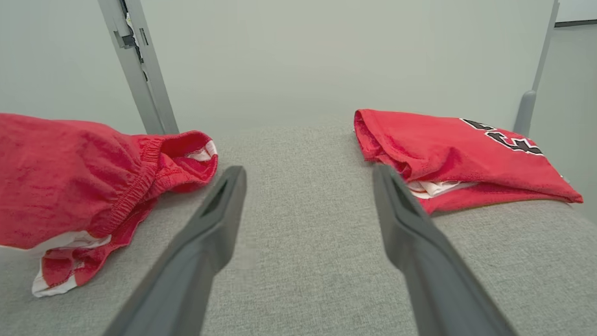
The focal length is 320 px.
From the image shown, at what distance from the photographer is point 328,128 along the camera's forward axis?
1.559 feet

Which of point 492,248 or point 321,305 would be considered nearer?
point 321,305

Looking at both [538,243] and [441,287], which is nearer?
[441,287]

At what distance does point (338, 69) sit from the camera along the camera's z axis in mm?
766

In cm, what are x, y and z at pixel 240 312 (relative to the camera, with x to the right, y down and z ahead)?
(-4.1, 10.2, 23.3)

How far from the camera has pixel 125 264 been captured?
0.892ft

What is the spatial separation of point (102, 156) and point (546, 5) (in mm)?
992

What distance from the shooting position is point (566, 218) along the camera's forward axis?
288 mm

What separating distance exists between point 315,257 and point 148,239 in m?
0.15

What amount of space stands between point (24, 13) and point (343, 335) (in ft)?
2.74

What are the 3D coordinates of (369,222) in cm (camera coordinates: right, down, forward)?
(6.4, 4.9, 29.6)

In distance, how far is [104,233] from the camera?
268 millimetres

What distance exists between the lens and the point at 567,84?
190.1cm

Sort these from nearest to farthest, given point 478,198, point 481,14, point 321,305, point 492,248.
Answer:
point 321,305
point 492,248
point 478,198
point 481,14

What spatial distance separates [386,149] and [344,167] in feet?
0.18

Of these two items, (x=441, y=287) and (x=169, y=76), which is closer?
(x=441, y=287)

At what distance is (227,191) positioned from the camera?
95mm

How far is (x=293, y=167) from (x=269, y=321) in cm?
18.8

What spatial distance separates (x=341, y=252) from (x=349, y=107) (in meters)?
0.60

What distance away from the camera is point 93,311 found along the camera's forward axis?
238mm

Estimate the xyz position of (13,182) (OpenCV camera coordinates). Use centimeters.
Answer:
(-18.6, 1.0, 20.5)

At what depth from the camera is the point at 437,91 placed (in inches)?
32.75

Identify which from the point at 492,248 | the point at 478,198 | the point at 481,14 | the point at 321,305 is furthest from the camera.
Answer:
the point at 481,14
